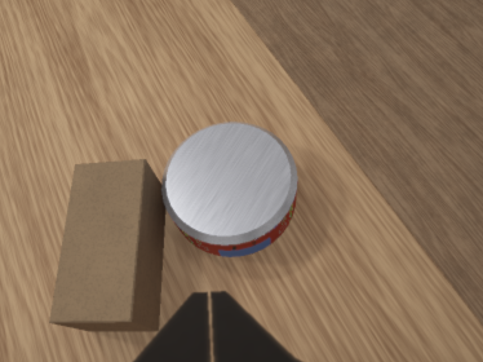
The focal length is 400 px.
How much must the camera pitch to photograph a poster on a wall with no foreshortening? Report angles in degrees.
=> around 63°
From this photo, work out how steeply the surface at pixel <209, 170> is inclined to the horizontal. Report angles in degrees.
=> around 0°
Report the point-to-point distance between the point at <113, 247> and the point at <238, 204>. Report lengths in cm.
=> around 7.6 cm
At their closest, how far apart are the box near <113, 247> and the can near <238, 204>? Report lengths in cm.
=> around 0.5 cm
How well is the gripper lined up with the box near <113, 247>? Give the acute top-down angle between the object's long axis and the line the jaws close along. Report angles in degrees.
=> around 87°
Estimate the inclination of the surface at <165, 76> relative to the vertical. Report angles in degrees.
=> around 90°
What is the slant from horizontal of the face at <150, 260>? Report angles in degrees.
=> around 90°
